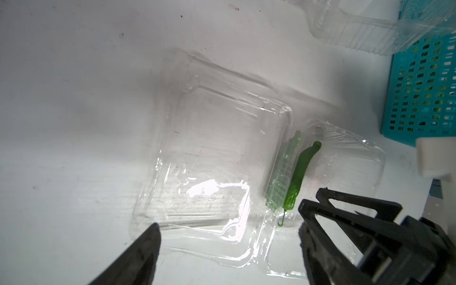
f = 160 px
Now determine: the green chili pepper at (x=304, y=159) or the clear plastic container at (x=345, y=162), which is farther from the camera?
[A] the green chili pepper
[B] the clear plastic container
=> [B] the clear plastic container
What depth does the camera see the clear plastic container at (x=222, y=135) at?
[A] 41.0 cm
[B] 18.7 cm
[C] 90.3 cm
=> [B] 18.7 cm
